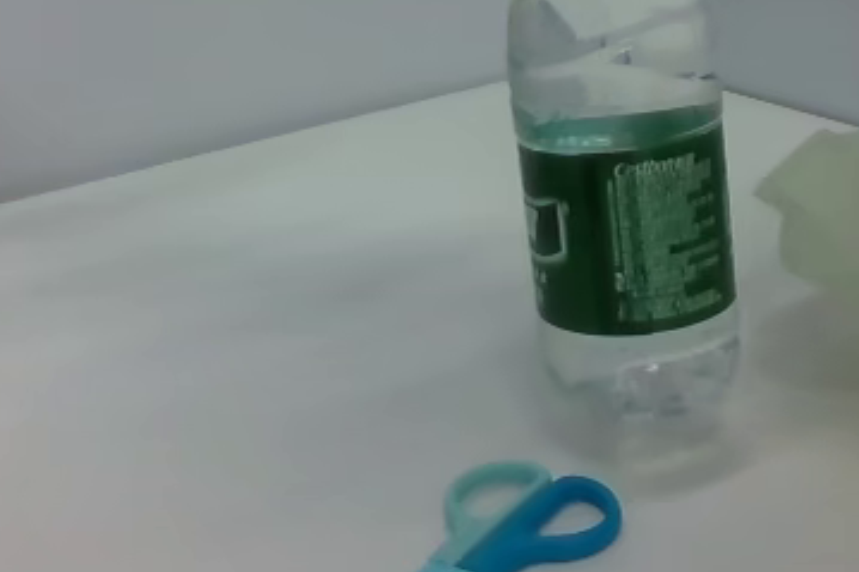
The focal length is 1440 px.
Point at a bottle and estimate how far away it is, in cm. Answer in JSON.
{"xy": [611, 70], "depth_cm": 40.4}
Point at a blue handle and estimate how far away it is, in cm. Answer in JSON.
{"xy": [515, 544], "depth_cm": 39.2}
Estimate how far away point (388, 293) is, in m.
0.603
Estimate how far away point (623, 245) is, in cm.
41.3
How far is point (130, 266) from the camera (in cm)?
67.8
